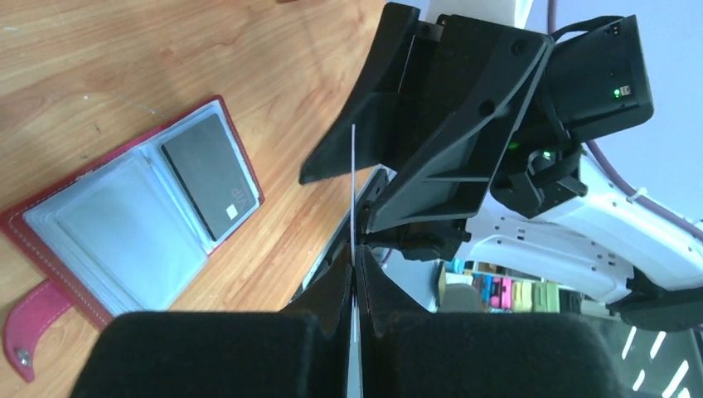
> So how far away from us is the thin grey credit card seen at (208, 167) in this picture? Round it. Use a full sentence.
The z-distance from the camera to the thin grey credit card seen at (208, 167) is 10 inches.
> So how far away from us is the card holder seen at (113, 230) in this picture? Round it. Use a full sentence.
The z-distance from the camera to the card holder seen at (113, 230) is 8 inches.
